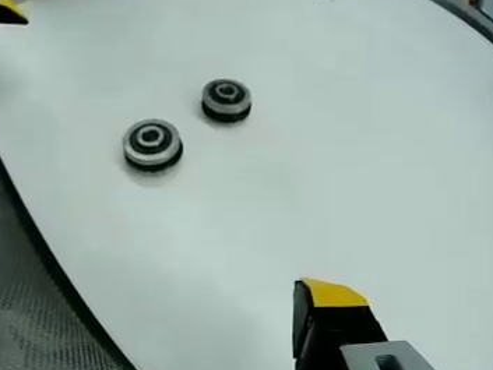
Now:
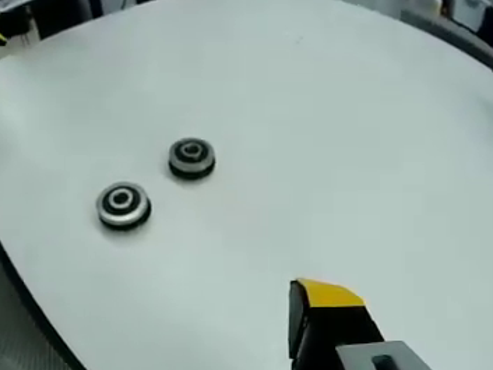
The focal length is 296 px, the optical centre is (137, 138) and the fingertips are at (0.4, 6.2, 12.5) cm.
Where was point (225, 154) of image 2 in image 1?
[259, 101]
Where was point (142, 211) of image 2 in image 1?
[173, 151]
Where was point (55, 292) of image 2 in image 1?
[71, 237]
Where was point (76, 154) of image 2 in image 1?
[100, 92]
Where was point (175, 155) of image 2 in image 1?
[209, 95]
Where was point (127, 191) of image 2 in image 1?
[158, 129]
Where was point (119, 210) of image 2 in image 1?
[147, 148]
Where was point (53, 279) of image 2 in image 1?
[70, 224]
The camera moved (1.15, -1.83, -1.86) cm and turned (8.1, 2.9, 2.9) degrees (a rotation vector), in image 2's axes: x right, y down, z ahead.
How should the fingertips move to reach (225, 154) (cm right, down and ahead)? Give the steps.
In image 1: (259, 101)
Lens distortion: too large to triangulate
Estimated depth ≈ 28.3 cm
Right of the camera ≈ 8.7 cm
Down from the camera ≈ 1.6 cm
Offset = (right, down, depth) − fingertips = (8.7, 1.6, 28.3) − (0.4, 6.2, 12.5) = (8.3, -4.6, 15.8) cm
Would closing now pinch that exact spot? no
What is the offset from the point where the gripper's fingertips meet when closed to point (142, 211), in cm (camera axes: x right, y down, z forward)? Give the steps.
In image 1: (173, 151)
Lens distortion: small
Without the rotation = (173, 151) rotated by (-8.1, -2.9, -2.9) degrees = (160, 192)
Shift in y = 192 − 211 = -19 px
Pixels from centre = 192 − 138 = 54 px
Depth = (focal length × move down − pixels from centre × move ahead) / shift = (296 × (-1.83) − 54 × (-1.86)) / (-19) = (-541.68 − (-100.44)) / (-19) = -441.24 / (-19) = 23.2 cm
Right of the camera ≈ 0.4 cm
Down from the camera ≈ 5.9 cm
Offset = (right, down, depth) − fingertips = (0.4, 5.9, 23.2) − (0.4, 6.2, 12.5) = (0.0, -0.3, 10.7) cm
Would closing now pinch that exact spot? no
